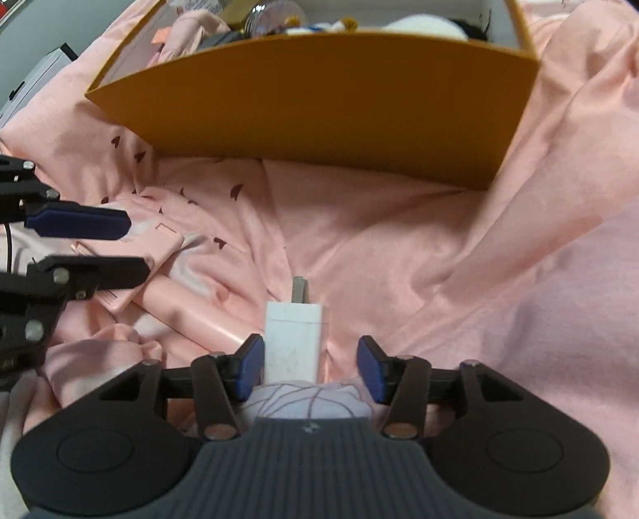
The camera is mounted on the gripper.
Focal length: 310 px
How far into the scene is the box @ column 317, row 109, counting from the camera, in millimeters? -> 153 millimeters
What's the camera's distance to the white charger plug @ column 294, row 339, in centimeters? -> 13.1 centimeters
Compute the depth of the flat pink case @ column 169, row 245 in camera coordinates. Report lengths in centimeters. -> 19.8 centimeters
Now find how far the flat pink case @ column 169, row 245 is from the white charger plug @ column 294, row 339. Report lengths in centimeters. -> 12.5 centimeters
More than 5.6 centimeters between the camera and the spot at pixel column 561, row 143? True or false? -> True
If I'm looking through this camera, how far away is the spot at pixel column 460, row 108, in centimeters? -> 11.9 centimeters
